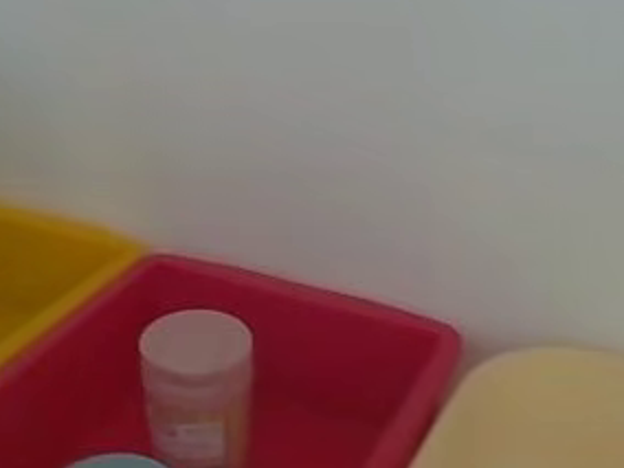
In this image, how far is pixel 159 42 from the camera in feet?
1.440

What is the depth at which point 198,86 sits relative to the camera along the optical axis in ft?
1.447

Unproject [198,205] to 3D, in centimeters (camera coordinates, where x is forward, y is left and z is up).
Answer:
(47.3, 6.2, 1.5)

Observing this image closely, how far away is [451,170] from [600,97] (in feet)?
0.233

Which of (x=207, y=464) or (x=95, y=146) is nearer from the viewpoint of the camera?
(x=207, y=464)

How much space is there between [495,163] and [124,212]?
217mm

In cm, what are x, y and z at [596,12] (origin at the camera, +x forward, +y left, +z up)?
(35.2, -10.9, 8.5)

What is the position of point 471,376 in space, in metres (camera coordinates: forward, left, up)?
(0.372, -0.068, -0.061)

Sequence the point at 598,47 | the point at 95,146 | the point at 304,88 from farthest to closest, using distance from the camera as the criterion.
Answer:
the point at 95,146 → the point at 304,88 → the point at 598,47

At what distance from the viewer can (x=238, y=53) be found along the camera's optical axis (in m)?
0.423

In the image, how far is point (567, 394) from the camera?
0.395 metres

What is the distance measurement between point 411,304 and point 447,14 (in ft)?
0.465

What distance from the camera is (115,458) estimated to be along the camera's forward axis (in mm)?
304

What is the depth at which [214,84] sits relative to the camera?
436 millimetres

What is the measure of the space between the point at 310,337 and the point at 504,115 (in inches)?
5.72

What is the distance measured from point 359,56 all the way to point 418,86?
0.099 feet

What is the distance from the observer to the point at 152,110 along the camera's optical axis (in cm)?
46.0

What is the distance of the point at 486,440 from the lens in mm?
392

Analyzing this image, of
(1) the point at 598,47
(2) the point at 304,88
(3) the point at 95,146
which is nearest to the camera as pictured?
(1) the point at 598,47

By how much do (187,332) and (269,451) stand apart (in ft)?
0.286

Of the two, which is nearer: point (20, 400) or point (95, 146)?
point (20, 400)

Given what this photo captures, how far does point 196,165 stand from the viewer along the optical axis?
0.463 meters

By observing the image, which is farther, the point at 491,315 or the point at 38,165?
the point at 38,165
